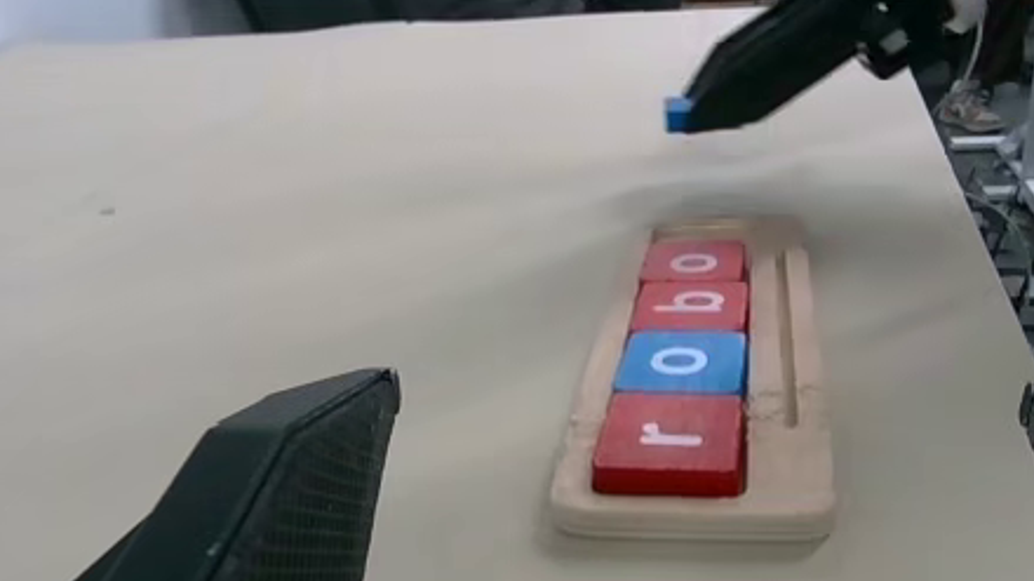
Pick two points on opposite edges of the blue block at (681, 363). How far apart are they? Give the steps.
Physical size ~ 3.1 cm
Edge pixels: (621, 363), (746, 363)
Size in pixels = 746 - 621 = 125 px
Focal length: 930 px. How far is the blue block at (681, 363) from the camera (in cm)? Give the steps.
Depth = focal length * physical size / size in pixels = 930 * 3.1 / 125 = 23.1 cm
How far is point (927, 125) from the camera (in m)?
0.409
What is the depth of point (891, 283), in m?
0.285
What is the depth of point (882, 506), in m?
0.195
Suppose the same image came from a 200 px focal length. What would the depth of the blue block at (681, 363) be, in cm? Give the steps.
Depth = focal length * physical size / size in pixels = 200 * 3.1 / 125 = 5.0 cm
